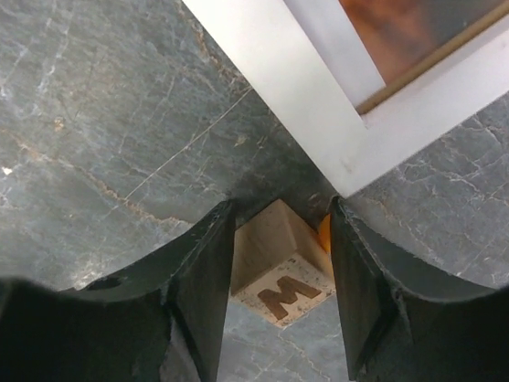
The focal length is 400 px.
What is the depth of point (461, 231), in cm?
19.0
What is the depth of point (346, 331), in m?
0.110
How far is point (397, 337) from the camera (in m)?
0.061
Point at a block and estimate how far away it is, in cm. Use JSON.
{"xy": [281, 268], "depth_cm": 13.4}
